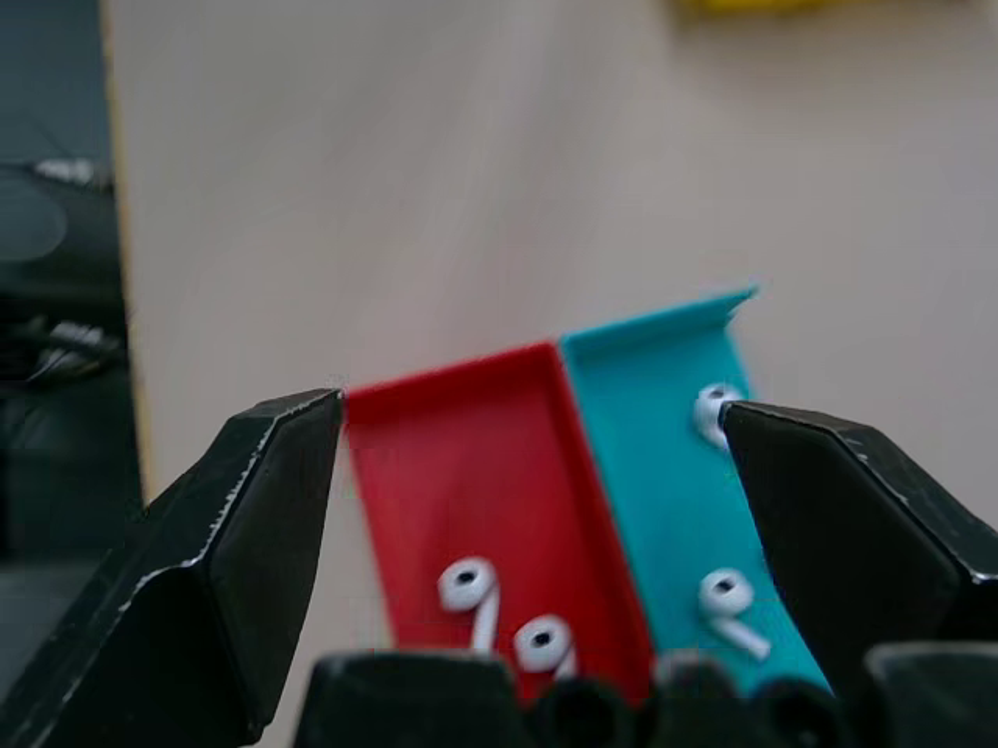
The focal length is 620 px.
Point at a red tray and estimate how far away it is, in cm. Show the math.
Location: (473, 463)
Edge pixels: (381, 575), (609, 516)
Apparent span = √((609 − 381)² + (575 − 516)²) = 236 px
Real span ≈ 7.1 cm
Distance from the camera = focal length × real span / apparent span = 620 × 7.1 / 236 = 18.7 cm
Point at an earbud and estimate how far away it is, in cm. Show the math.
Location: (470, 583)
Edge pixels: (442, 604), (498, 604)
Apparent span = 498 − 442 = 56 px
Real span ≈ 1.7 cm
Distance from the camera = focal length × real span / apparent span = 620 × 1.7 / 56 = 18.8 cm
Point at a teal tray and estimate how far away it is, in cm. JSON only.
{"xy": [688, 349], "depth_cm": 21.0}
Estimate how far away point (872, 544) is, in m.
0.068
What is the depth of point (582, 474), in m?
0.190
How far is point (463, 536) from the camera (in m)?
0.192
